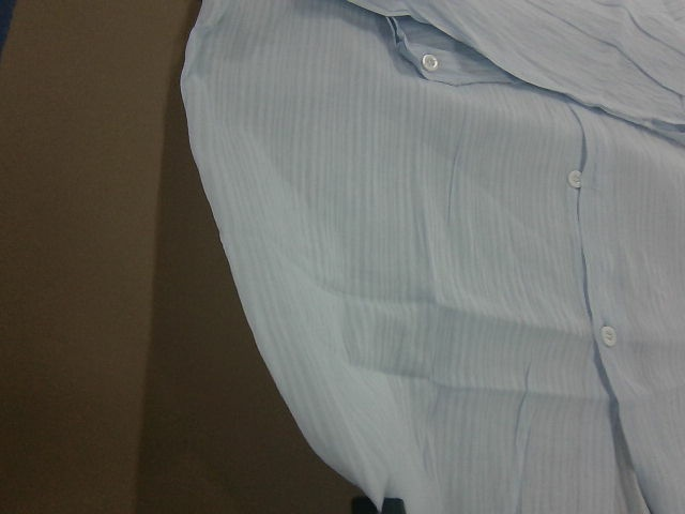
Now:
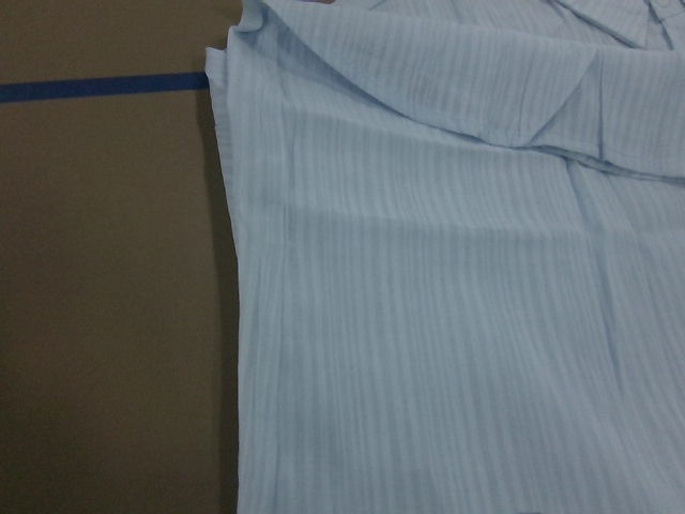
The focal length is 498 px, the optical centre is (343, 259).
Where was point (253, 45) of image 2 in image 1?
out of view
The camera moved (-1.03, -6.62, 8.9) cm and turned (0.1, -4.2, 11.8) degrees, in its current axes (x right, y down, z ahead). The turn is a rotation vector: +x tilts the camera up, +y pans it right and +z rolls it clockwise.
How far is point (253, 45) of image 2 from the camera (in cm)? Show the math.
Match in image 1: out of view, so can't triangulate
Estimated depth ≈ 24.1 cm
